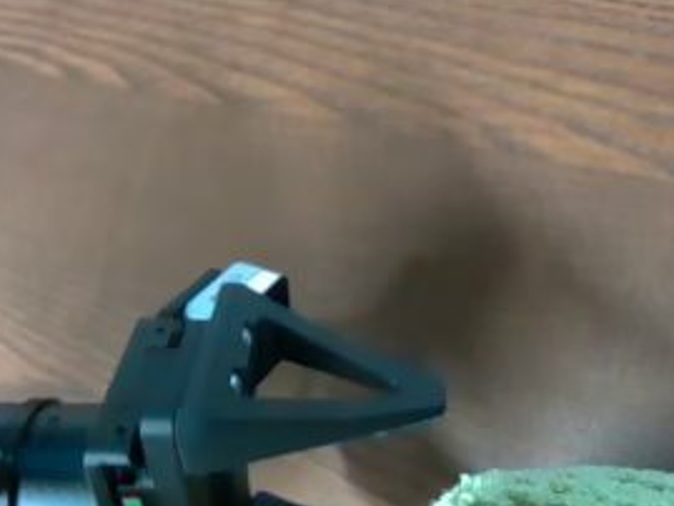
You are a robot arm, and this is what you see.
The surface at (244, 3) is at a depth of 51 centimeters.
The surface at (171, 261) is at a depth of 48 centimeters.
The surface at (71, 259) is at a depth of 52 centimeters.
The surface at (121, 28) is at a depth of 56 centimeters.
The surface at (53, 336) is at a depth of 51 centimeters.
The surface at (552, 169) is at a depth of 38 centimeters.
